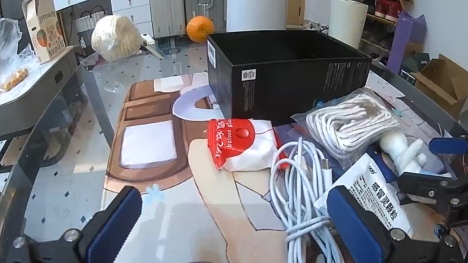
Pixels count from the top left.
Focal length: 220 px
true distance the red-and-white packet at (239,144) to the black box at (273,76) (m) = 0.069
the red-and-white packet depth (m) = 0.180
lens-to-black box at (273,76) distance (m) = 0.196
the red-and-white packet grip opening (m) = 0.057
